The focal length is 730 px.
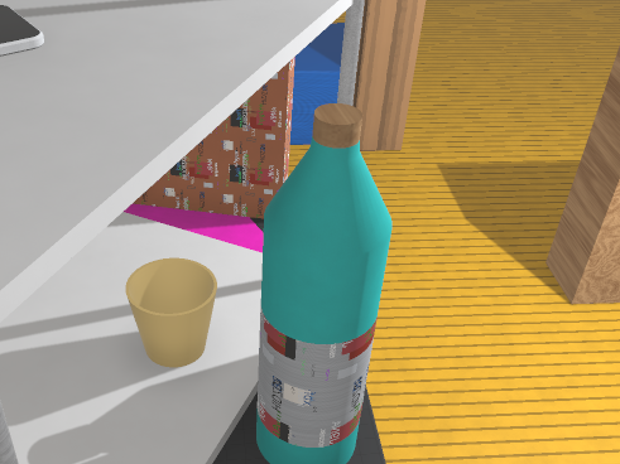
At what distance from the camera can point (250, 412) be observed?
65.8 cm

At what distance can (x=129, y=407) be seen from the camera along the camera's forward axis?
63.3 cm

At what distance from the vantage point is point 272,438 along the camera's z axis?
594mm

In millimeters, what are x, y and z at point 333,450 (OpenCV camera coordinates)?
(20, 179, 593)

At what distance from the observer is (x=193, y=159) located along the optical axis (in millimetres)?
876

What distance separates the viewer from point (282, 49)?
51.2 centimetres

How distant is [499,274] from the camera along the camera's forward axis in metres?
1.93

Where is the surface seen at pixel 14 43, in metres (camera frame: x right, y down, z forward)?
(-0.195, -0.124, 0.477)

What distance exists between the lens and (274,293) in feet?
1.67

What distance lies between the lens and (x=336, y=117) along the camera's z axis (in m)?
0.46

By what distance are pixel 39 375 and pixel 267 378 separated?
0.774 feet

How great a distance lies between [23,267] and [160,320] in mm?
335

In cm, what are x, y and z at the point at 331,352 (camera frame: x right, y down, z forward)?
(1.5, 8.6, 52.3)

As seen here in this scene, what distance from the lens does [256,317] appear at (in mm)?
744
